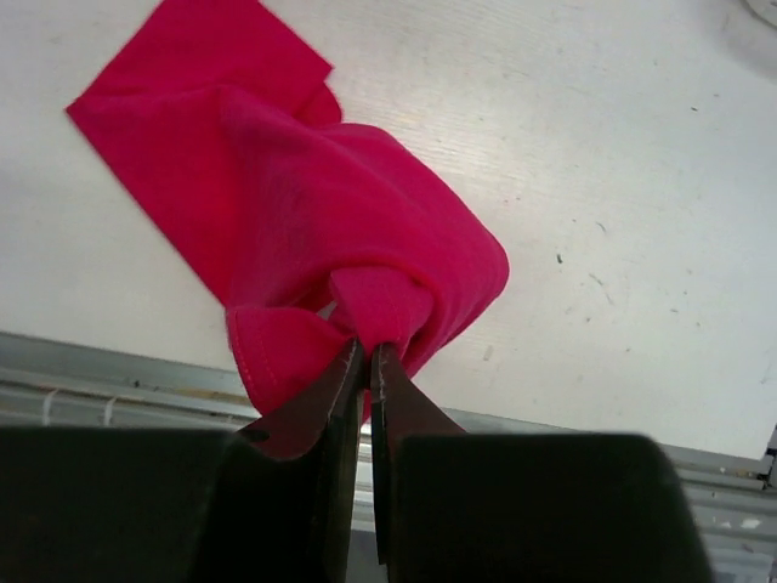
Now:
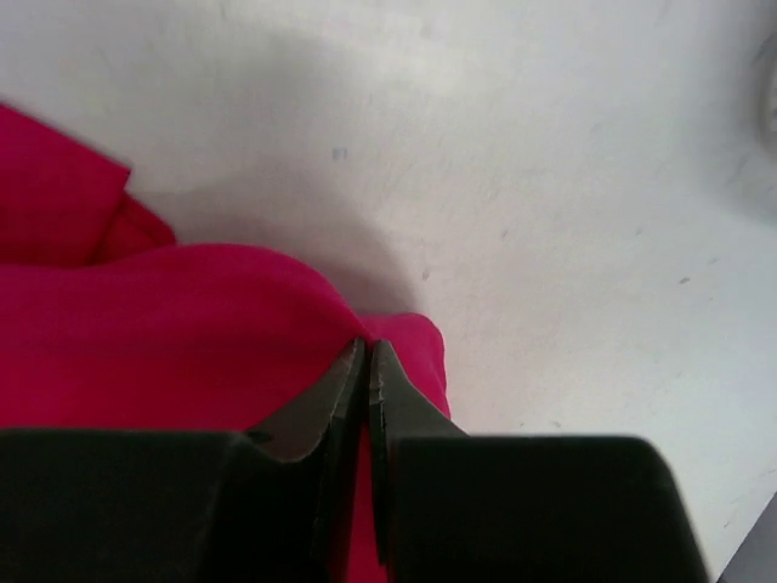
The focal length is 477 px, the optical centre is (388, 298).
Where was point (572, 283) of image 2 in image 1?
[608, 98]
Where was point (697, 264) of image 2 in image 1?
[703, 96]
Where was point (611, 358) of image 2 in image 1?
[641, 171]
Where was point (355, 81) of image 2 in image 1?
out of view
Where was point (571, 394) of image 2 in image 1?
[611, 199]
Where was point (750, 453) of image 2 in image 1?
[774, 297]
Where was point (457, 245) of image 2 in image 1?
[526, 55]
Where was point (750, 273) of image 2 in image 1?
[748, 112]
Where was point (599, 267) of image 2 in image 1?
[627, 88]
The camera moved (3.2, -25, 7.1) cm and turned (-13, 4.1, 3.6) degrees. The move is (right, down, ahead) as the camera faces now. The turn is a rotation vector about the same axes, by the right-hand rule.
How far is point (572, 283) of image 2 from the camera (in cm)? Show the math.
Match in image 1: (608, 98)
Lens distortion: small
With the camera's turn undone = (608, 98) rotated by (13, -4.1, -3.6) degrees = (577, -51)
Disparity in y = -51 - 283 = -334 px
Pixels from centre = -51 - 298 = -349 px
Depth = (focal length * move down - pixels from centre * move ahead) / disparity = (477 * (-25) - (-349) * 7.1) / (-334) = (-11925 - (-2477.9)) / (-334) = -9447.1 / (-334) = 28.3 cm
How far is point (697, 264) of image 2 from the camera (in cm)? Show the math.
Match in image 1: (703, 96)
Lens distortion: small
With the camera's turn undone = (703, 96) rotated by (13, -4.1, -3.6) degrees = (677, -56)
Disparity in y = -56 - 264 = -320 px
Pixels from centre = -56 - 298 = -354 px
Depth = (focal length * move down - pixels from centre * move ahead) / disparity = (477 * (-25) - (-354) * 7.1) / (-320) = (-11925 - (-2513.4)) / (-320) = -9411.6 / (-320) = 29.4 cm
